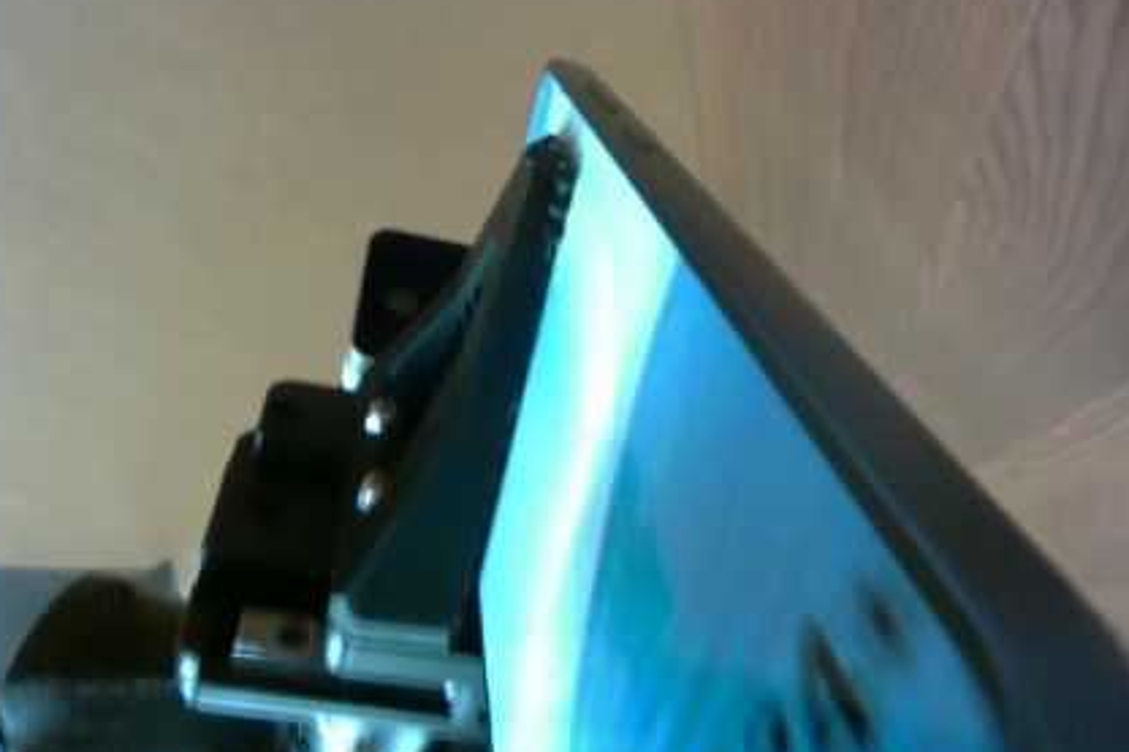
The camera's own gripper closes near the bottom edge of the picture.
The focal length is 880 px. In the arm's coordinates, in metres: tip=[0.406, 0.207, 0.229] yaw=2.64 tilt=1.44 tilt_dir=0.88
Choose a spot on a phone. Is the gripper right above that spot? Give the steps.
Phone: pixel (818, 704)
Spot straight below the gripper: (671, 599)
Error right in the picture ≈ 0.002 m
Error up in the picture ≈ 0.024 m (measured parallel to the ground, though from here the point appears below the landing spot)
Picture right, in the arm's axes = (cos(yaw), sin(yaw)) = (cos(2.64), sin(2.64)) = (-0.877, 0.481)
Picture up, in the arm's axes = (-sin(yaw), cos(yaw)) = (-0.481, -0.877)
Move = error right × picture right + error up × picture up = 0.002 × (-0.877, 0.481) + 0.024 × (-0.481, -0.877) = (-0.013, -0.020) m
New position = tip + move = (0.406, 0.207) + (-0.013, -0.020) = (0.393, 0.187) m
Length of the move = √((-0.013)² + (-0.020)²) = 0.024 m
Lined up (within 0.02 m)? 0.024 ≥ 0.02, so no
